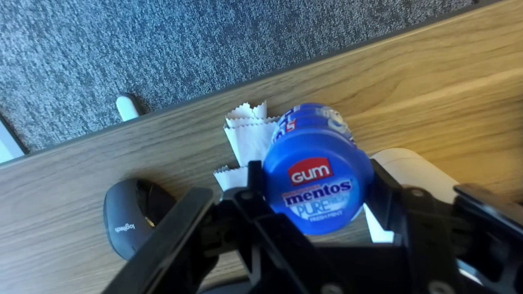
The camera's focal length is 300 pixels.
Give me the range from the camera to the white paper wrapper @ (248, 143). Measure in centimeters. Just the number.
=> 25.2
